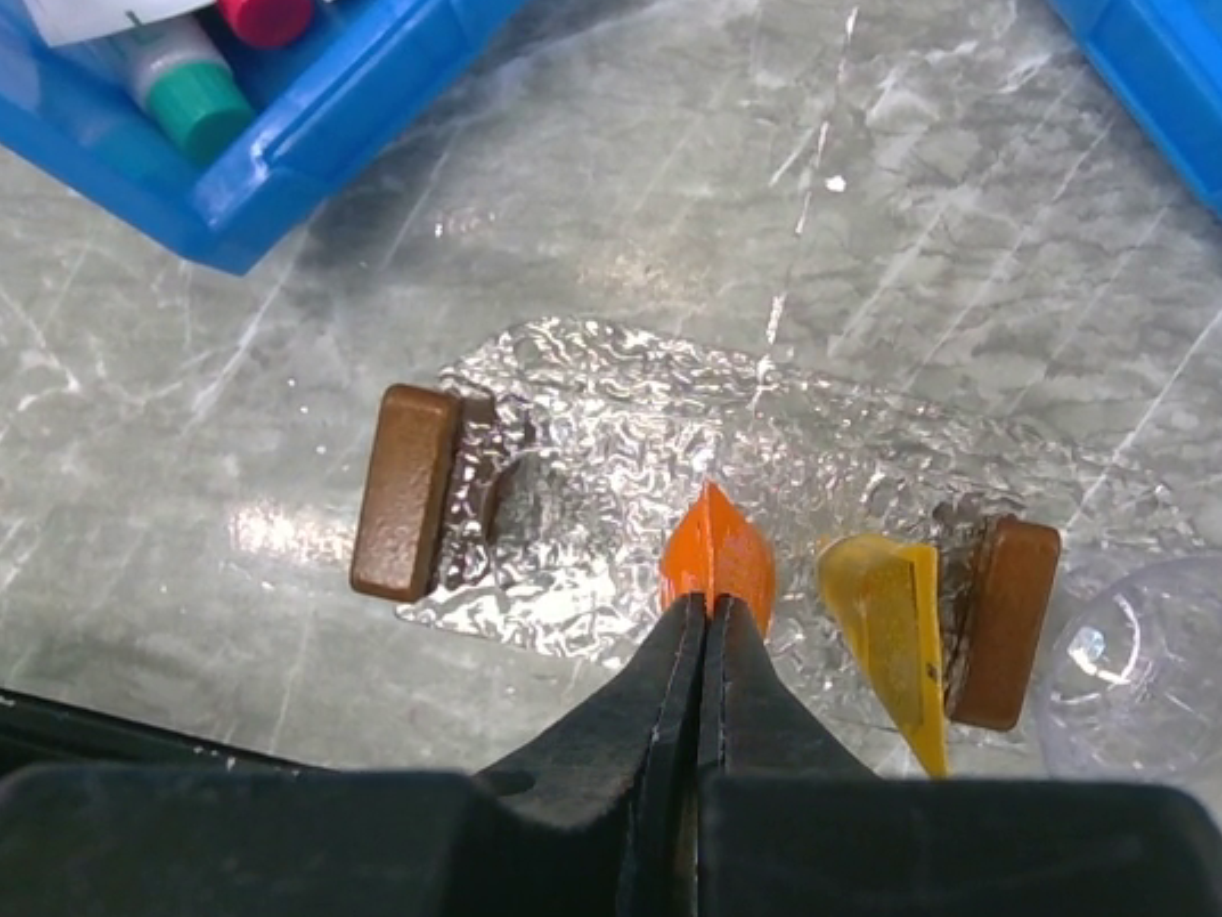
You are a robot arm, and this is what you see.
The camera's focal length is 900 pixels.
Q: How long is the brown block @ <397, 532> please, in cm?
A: 5.8 cm
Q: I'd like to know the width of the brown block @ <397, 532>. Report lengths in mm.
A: 21 mm
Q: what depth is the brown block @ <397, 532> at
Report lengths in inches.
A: 9.7 in
